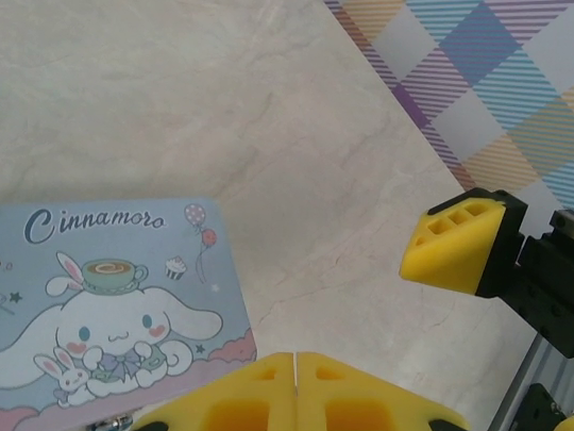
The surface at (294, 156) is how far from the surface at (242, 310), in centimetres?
24.6 cm
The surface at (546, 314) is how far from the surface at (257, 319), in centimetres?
23.1 cm
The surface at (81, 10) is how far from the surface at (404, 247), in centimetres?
44.6 cm
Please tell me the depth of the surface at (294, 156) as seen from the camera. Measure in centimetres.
49.1 cm
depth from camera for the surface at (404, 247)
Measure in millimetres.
513 mm
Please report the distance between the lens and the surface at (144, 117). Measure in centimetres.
41.2 cm
